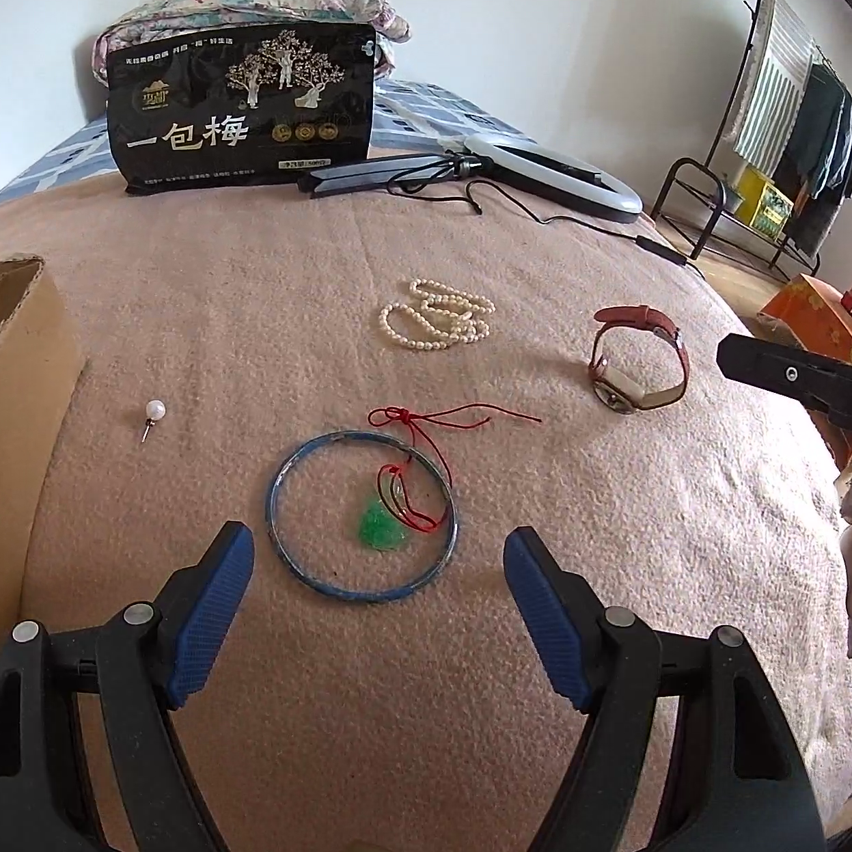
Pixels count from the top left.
Suppose someone mistakenly exchanged the positions of the red-strapped watch and the green pendant. Would the green pendant end up on the right or left of the red-strapped watch from this camera's view?
Right
If a strip of tape covers one side edge of the picture far enough to hide the red-strapped watch but not the pearl pin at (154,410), which edge is it on: right or left?
Right
From the camera's view, which side of the green pendant should I push, right or left, to slide it away from the pearl pin?
Left
